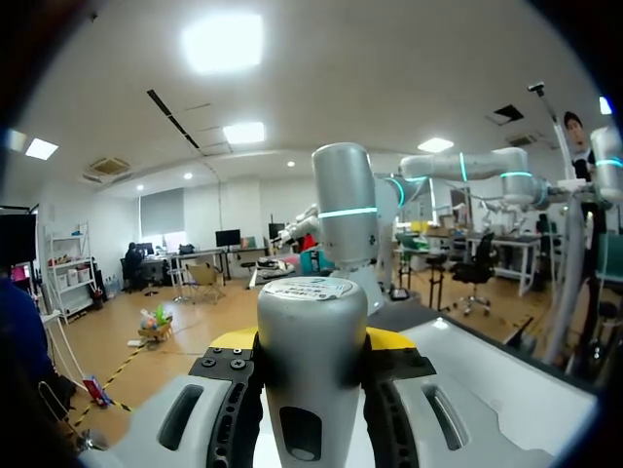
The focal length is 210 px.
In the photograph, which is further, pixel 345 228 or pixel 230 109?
pixel 230 109

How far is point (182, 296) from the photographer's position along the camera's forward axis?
10.804ft

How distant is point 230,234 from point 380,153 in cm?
381.1

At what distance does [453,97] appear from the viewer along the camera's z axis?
1.692m

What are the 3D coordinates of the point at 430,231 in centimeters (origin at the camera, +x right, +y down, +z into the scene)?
(251.3, -22.1, 405.1)

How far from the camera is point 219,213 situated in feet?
15.088

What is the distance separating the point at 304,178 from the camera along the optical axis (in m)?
5.101

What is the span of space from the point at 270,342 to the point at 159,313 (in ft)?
8.661

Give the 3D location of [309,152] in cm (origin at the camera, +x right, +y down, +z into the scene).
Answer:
(-14.2, -168.4, 365.3)

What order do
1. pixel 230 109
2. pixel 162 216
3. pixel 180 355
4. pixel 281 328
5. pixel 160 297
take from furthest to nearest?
pixel 162 216, pixel 160 297, pixel 230 109, pixel 180 355, pixel 281 328

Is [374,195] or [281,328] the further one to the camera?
[374,195]

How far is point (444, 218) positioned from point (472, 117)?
2.251 meters

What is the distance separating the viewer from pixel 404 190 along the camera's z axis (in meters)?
0.573

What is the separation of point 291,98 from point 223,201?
10.998ft

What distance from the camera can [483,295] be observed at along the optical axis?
6.794 feet

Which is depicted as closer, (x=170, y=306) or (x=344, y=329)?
(x=344, y=329)

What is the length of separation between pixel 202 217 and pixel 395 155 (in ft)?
15.514

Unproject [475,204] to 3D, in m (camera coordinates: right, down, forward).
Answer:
(3.618, -0.850, 3.619)

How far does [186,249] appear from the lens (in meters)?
4.269

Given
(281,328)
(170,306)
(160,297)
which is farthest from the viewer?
(160,297)

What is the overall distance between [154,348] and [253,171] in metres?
4.026

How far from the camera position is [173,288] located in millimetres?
3846

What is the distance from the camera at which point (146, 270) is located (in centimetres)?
366.0
